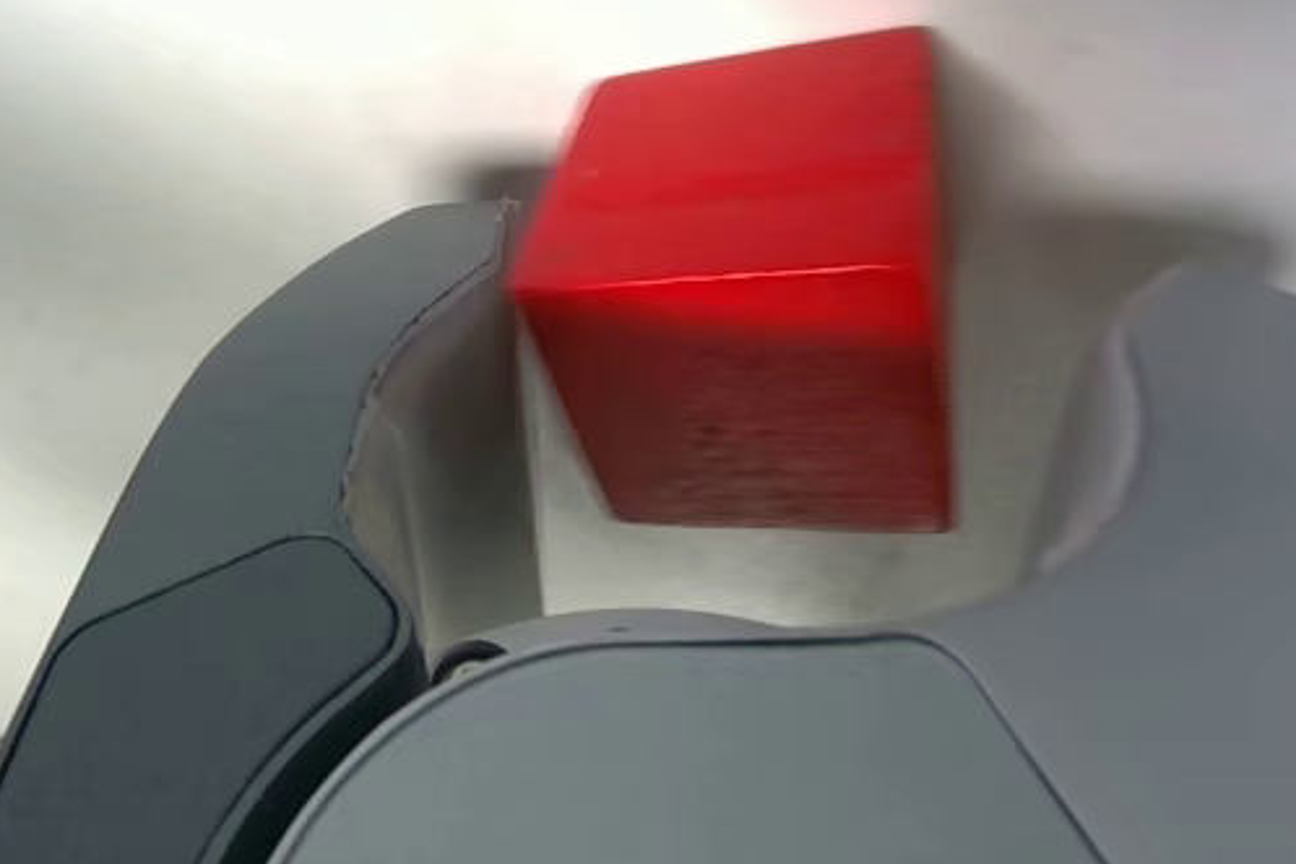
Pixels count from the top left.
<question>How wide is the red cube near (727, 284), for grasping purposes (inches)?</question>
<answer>1.6 in wide.</answer>
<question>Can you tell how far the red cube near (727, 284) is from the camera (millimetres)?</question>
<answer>About 94 mm from the camera.</answer>
